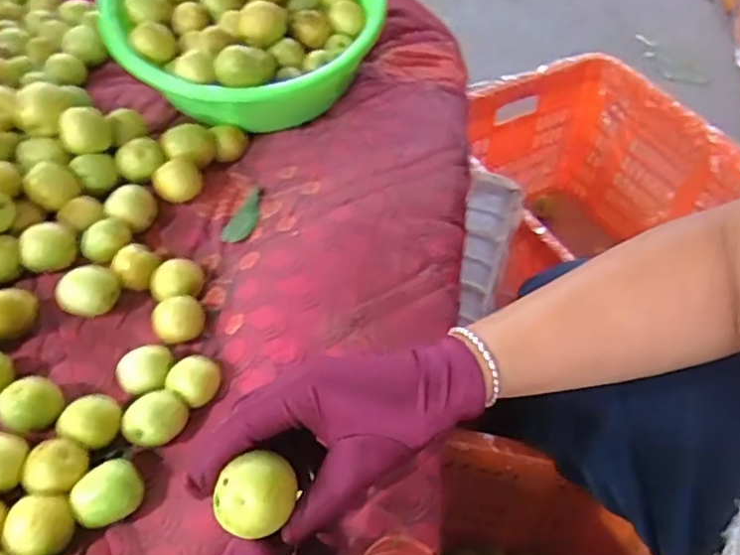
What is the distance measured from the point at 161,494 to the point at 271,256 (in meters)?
0.200

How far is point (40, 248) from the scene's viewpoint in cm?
53.8

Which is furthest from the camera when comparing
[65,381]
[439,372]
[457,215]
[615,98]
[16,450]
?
[615,98]

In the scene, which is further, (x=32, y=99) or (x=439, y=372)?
(x=32, y=99)

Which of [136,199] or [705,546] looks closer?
[705,546]

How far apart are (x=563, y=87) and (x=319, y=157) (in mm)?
628

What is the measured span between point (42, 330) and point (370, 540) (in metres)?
0.303

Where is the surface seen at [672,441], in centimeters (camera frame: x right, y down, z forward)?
(23.2, 12.5, 45.3)

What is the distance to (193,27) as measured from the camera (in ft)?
2.236

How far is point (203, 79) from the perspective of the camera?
2.015ft

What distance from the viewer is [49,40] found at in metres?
0.726

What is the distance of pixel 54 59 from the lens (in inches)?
27.38

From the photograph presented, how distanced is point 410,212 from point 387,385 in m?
0.240

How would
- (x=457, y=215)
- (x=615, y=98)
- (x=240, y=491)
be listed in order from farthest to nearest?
1. (x=615, y=98)
2. (x=457, y=215)
3. (x=240, y=491)

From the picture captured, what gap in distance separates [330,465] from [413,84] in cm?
46.8

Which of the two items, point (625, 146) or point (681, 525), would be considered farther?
point (625, 146)

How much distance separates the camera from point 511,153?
108.5 cm

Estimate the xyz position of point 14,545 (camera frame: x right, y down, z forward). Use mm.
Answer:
(-215, 164, 393)

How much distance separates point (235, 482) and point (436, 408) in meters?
0.109

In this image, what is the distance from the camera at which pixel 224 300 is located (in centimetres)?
52.7

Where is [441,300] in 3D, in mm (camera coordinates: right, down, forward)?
(60, 19, 513)

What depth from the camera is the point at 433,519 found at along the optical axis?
432mm

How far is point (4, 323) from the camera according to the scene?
19.34 inches
